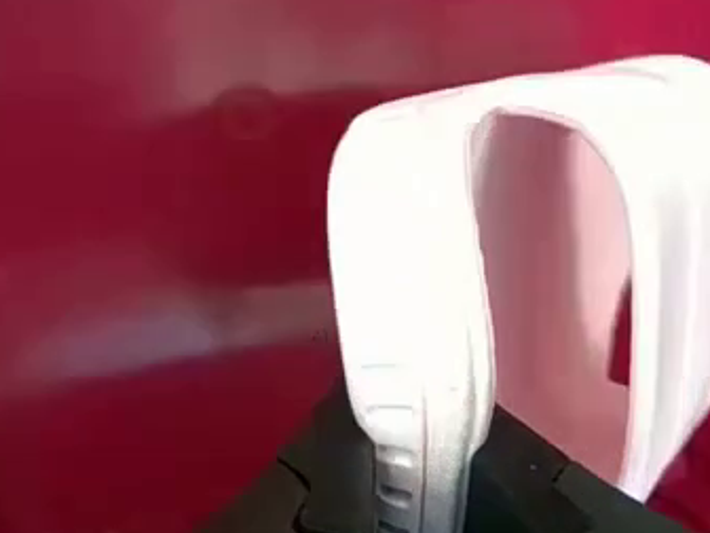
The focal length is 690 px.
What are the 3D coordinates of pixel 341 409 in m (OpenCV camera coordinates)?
(-0.002, 0.019, 0.091)

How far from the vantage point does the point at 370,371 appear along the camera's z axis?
0.278 ft

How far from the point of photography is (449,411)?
0.081m

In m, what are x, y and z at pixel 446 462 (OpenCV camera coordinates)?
(0.011, 0.023, 0.079)

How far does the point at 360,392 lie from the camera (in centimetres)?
8.4

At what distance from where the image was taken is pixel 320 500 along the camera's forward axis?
65 mm

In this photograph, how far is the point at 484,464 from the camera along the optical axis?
0.075 m

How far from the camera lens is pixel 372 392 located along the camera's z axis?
0.083m

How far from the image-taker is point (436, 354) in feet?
0.273

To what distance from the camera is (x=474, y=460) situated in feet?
0.251

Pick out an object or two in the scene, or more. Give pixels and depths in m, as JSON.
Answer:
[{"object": "strap", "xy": [413, 474], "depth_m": 0.083}]
